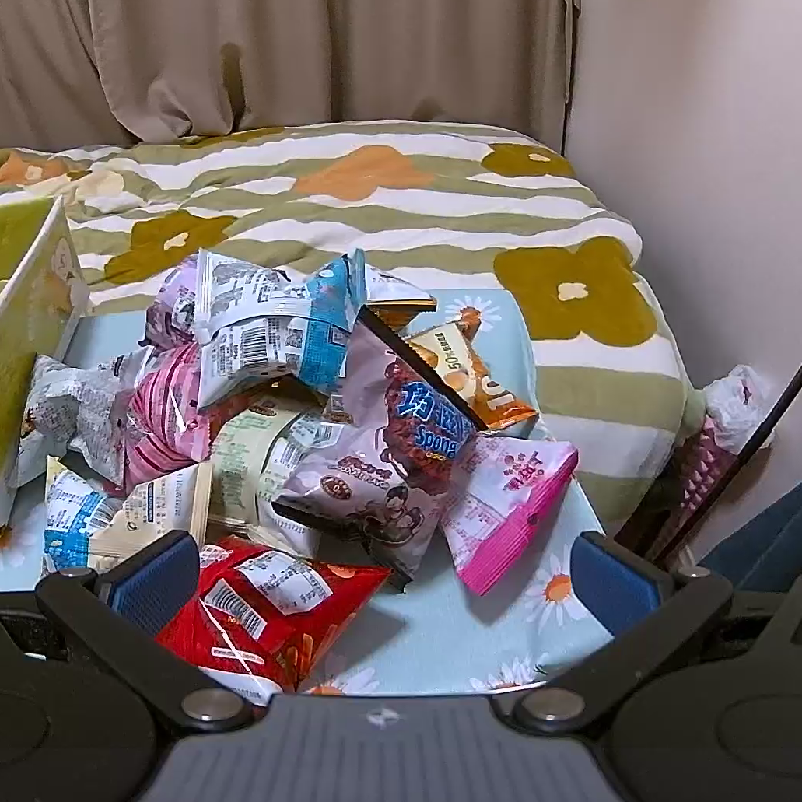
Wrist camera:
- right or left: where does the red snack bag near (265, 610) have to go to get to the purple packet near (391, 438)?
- right
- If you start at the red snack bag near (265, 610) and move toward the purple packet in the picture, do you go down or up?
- up
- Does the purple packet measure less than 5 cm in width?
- no
